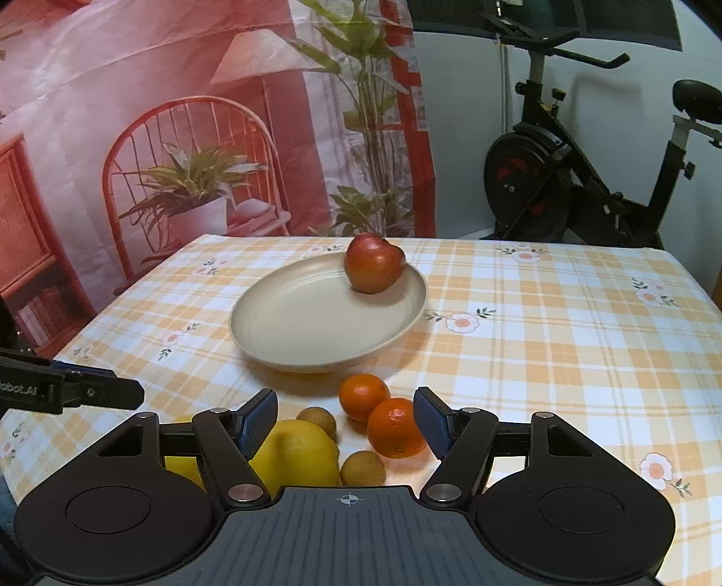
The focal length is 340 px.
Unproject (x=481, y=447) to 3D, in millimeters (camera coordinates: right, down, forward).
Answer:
(33, 32, 73)

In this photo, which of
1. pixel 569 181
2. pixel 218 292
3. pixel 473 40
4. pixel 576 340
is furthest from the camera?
pixel 473 40

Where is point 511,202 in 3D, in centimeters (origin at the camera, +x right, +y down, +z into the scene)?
(68.7, -46.8, 121.9)

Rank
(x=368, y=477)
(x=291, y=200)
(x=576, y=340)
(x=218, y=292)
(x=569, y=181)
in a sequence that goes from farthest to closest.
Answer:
1. (x=569, y=181)
2. (x=291, y=200)
3. (x=218, y=292)
4. (x=576, y=340)
5. (x=368, y=477)

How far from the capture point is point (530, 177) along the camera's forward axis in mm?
1062

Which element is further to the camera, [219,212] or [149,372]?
[219,212]

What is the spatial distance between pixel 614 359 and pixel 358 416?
0.224 m

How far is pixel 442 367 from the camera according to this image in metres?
0.263

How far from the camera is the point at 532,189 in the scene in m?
1.074

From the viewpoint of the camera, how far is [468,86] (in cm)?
115.5

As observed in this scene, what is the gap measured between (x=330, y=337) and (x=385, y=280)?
7.9 cm

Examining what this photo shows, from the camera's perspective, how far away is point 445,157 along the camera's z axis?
51.09 inches

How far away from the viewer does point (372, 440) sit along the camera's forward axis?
0.197 metres

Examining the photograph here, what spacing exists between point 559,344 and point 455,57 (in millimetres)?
1427

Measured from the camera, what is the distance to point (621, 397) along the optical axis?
18.8 cm

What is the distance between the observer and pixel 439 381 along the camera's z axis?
251mm

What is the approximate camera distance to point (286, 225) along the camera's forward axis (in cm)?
82.4

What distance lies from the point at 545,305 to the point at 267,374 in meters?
0.278

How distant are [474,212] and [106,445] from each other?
1.665 m

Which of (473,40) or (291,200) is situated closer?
(291,200)

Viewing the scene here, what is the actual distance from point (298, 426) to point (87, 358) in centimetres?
37.8

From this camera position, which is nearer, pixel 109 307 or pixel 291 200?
pixel 109 307

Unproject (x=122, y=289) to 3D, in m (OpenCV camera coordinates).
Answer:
(-0.509, -0.058, 0.646)
